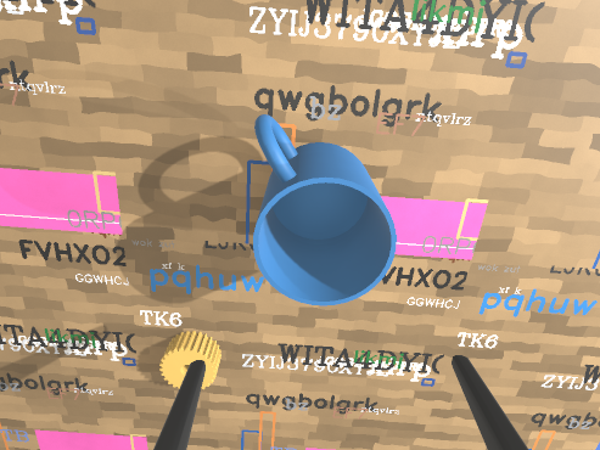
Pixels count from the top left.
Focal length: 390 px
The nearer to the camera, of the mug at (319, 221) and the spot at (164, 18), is the spot at (164, 18).
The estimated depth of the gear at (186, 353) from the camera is thirty-four centimetres.
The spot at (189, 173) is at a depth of thirty centimetres.
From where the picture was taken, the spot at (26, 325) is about thirty-six centimetres away.
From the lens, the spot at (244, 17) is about twenty-six centimetres away.
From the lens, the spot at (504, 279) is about thirty-three centimetres away.
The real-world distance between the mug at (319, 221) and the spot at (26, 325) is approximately twenty-nine centimetres.
